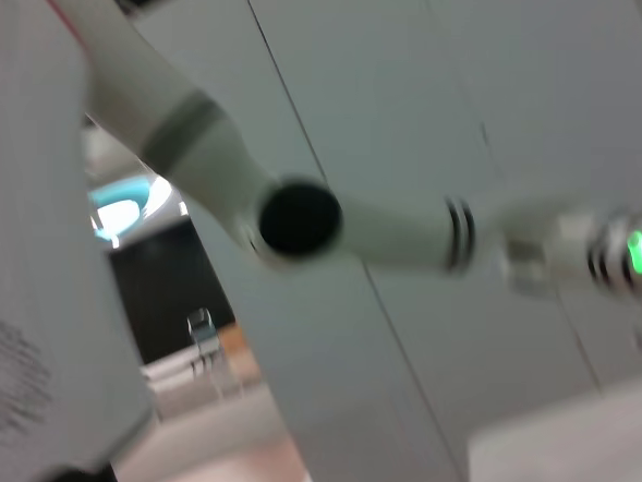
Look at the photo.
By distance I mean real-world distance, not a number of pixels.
Now find how far pixel column 267, row 359 is from pixel column 541, row 11.
Answer:
3 ft
Now find how far pixel column 334, row 348 is from pixel column 194, row 10.
Answer:
3 ft
Please compare pixel column 541, row 11 and pixel column 194, row 10 and say which is nearer to the camera.
Answer:
pixel column 541, row 11
i need the depth for pixel column 509, row 341
Answer:
5 ft
Quick one: depth of pixel column 444, row 340?
Answer:
5 ft
camera to pixel column 267, row 359 distance pls
Answer:
5 ft
